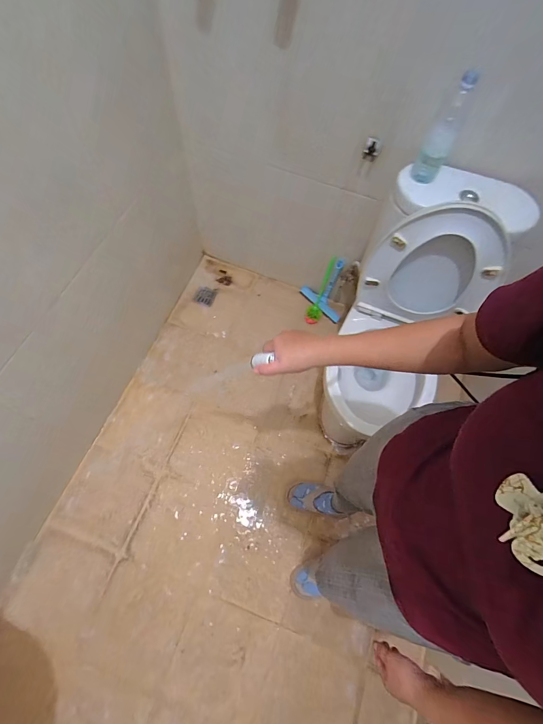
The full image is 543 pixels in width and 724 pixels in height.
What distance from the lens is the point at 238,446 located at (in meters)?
1.28

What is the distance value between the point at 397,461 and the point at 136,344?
123.9 cm

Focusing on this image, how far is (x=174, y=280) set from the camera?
4.829 feet

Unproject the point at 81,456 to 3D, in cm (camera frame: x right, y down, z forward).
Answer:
(-70.9, 35.5, 121.2)

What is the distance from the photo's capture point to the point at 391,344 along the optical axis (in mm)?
464

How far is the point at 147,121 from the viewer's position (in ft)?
3.45

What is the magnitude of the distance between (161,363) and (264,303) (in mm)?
535

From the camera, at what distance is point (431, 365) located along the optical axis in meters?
0.45

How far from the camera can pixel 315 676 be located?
1000mm

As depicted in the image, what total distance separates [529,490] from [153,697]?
50.62 inches

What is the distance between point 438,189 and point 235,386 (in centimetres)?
97.6

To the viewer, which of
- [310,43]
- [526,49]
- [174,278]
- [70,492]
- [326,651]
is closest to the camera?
[526,49]

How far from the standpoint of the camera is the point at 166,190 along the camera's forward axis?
1237mm

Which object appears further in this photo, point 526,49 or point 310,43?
point 310,43

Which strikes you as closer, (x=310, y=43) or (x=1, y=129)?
(x=310, y=43)

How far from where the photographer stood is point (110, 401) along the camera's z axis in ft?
4.30

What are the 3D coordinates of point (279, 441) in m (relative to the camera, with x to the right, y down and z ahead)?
(0.032, 0.320, 1.310)

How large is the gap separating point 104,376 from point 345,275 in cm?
106.9

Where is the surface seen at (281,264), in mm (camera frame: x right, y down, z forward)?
(47, -462, 1539)

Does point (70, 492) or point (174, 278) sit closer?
point (70, 492)

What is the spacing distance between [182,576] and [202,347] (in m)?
0.85

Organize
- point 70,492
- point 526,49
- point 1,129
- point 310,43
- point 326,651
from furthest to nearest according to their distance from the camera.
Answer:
point 70,492 > point 326,651 > point 1,129 > point 310,43 > point 526,49

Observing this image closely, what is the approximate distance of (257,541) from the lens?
1.14 metres
